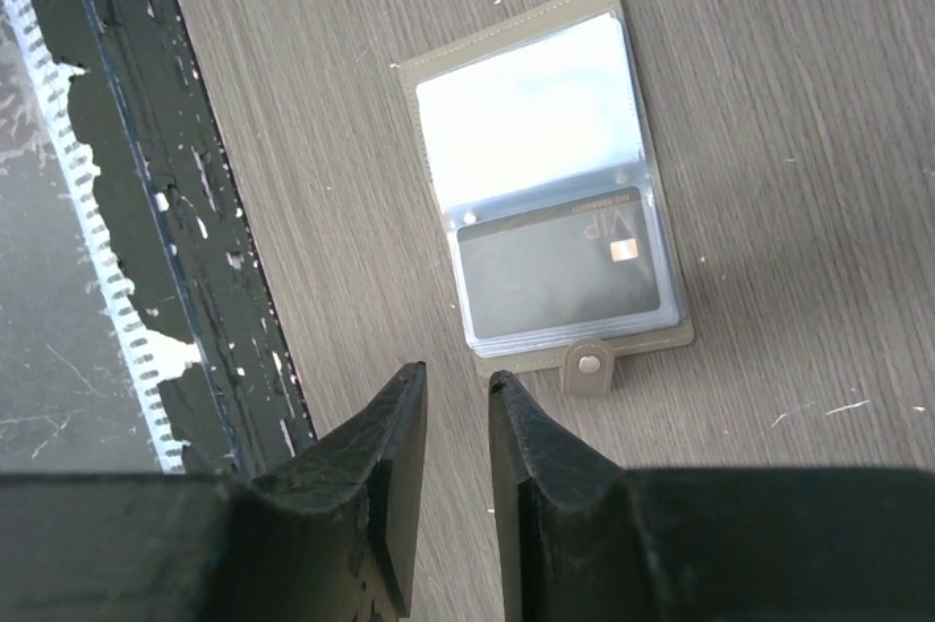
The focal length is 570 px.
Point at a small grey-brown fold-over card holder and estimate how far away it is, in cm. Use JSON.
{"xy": [537, 154], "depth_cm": 25.1}
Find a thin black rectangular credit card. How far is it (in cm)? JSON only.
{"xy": [557, 260], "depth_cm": 25.5}
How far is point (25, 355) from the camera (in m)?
0.407
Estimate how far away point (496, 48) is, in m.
0.253
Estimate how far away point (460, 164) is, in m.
0.263
